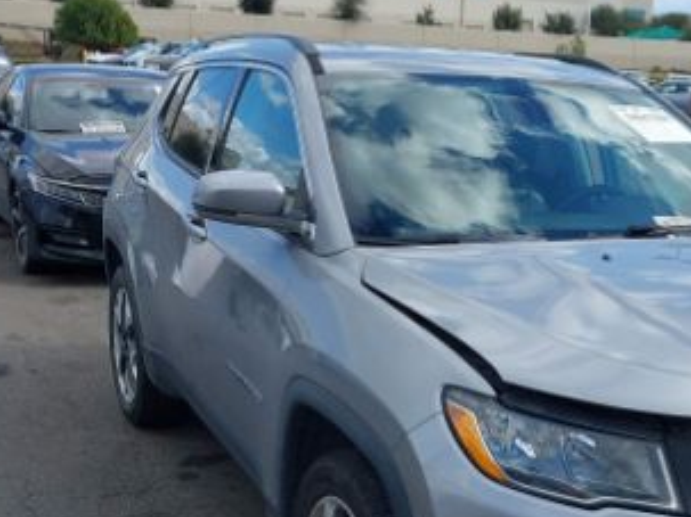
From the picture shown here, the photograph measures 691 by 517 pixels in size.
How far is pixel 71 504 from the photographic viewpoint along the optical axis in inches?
197

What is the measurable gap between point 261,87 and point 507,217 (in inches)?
48.8

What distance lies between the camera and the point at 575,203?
12.3ft

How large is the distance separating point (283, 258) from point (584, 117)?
49.0 inches

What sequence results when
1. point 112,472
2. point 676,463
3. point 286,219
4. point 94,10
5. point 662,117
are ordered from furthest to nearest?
point 94,10, point 112,472, point 662,117, point 286,219, point 676,463

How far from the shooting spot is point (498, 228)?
3.56 m

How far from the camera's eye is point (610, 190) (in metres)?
3.88

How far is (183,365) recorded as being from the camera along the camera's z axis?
4738mm

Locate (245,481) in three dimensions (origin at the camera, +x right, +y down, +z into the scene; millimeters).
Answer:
(-432, 965, 5207)

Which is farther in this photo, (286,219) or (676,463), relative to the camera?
(286,219)

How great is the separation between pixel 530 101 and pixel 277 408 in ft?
4.76

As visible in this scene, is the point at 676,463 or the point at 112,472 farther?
the point at 112,472

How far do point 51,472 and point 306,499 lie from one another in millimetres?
2464

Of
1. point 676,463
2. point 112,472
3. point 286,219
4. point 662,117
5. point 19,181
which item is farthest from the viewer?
point 19,181

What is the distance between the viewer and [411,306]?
296 centimetres

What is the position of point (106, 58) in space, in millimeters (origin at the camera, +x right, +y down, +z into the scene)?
(-7927, -6662, 42072)

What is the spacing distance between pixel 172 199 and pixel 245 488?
4.11 feet

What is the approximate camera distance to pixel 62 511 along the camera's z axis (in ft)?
16.2

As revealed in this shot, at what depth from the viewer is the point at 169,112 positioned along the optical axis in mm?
5644

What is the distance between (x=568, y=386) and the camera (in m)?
2.47

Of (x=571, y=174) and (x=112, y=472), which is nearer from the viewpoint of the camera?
(x=571, y=174)

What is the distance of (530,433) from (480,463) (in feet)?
0.40

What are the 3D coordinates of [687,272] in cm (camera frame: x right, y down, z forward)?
(92, 3, 318)
